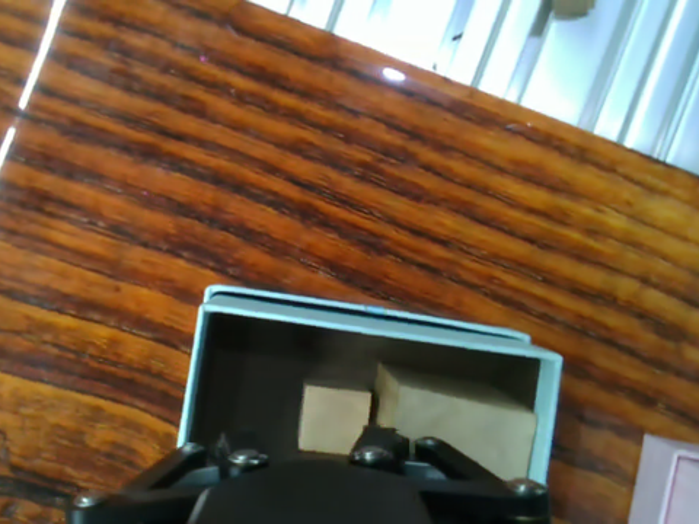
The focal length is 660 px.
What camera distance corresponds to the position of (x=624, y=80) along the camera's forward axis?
34.3cm

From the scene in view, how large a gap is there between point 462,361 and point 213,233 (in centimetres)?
14.1

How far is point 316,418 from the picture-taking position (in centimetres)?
29.3

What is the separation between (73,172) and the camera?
1.072ft

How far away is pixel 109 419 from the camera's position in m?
0.329

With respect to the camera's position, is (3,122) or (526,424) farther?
(3,122)

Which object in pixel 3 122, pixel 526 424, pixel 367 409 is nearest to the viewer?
pixel 526 424

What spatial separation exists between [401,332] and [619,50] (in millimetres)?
195

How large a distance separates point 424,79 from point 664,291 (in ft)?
0.536

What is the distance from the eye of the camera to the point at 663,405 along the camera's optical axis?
34.5 cm

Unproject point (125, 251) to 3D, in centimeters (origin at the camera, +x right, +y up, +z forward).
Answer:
(-11.3, 0.6, 32.9)

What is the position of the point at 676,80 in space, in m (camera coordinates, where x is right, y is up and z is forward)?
(0.167, 0.093, 0.344)

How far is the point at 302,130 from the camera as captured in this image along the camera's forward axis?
333 mm

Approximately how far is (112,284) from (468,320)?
181mm

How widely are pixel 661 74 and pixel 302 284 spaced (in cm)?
21.3

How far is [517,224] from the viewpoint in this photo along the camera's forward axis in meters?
0.340

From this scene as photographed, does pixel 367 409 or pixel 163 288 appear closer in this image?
pixel 367 409

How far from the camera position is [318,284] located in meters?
0.334

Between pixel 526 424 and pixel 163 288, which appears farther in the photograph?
pixel 163 288

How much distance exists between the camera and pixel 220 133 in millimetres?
331

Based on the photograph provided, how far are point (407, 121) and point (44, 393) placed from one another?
0.229 metres

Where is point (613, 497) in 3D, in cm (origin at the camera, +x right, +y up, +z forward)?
(13.4, -12.0, 34.4)

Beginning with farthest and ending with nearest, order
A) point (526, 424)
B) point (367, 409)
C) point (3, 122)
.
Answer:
point (3, 122)
point (367, 409)
point (526, 424)
